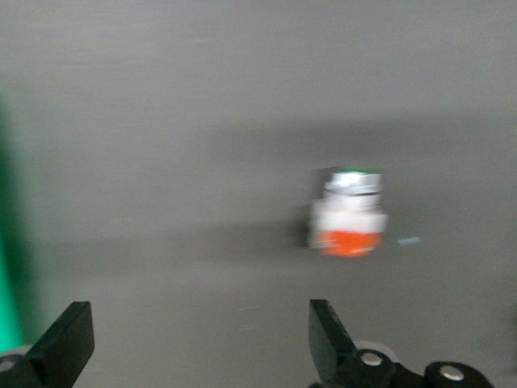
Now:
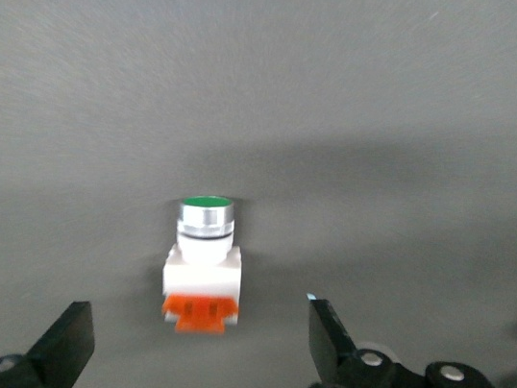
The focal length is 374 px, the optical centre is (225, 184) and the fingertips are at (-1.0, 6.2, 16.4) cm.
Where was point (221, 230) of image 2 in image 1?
[369, 189]
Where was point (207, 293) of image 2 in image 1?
[355, 231]
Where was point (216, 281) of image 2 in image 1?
[364, 222]
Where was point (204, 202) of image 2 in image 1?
[355, 169]
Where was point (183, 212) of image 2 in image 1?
[332, 177]
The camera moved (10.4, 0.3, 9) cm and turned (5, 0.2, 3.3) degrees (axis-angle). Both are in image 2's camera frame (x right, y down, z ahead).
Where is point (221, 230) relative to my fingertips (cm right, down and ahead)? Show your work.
In image 1: (369, 189)
Lens distortion: small
Corrected for the turn = (369, 189) rotated by (-5, -0.2, -3.3) degrees = (369, 213)
Shift in x = 369 - 221 = 148 px
Pixels from centre = 369 - 225 = 144 px
Depth = (focal length * move right - pixels from centre * move ahead) / shift = (374 * 10.4 - 144 * 9) / 148 = (3889.6 - 1296) / 148 = 2593.6 / 148 = 17.5 cm
Right of the camera = (x - centre x) * depth / focal length = (221 - 225) * 17.5 / 374 = -0.2 cm
Down from the camera = (y - centre y) * depth / focal length = (230 - 184) * 17.5 / 374 = 2.2 cm
From the fingertips = (right, down, depth) - fingertips = (-0.2, 2.2, 17.5) - (-1.0, 6.2, 16.4) = (0.8, -4.0, 1.1) cm
Between the fingers? no
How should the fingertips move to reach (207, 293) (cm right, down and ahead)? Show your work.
In image 1: (355, 231)
Lens distortion: small
Corrected for the turn = (355, 231) rotated by (-5, -0.2, -3.3) degrees = (359, 257)
Shift in x = 359 - 207 = 152 px
Pixels from centre = 359 - 225 = 134 px
Depth = (focal length * move right - pixels from centre * move ahead) / shift = (374 * 10.4 - 134 * 9) / 152 = (3889.6 - 1206) / 152 = 2683.6 / 152 = 17.7 cm
Right of the camera = (x - centre x) * depth / focal length = (207 - 225) * 17.7 / 374 = -0.9 cm
Down from the camera = (y - centre y) * depth / focal length = (293 - 184) * 17.7 / 374 = 5.2 cm
From the fingertips = (right, down, depth) - fingertips = (-0.9, 5.2, 17.7) - (-1.0, 6.2, 16.4) = (0.1, -1.0, 1.3) cm
Between the fingers? maybe
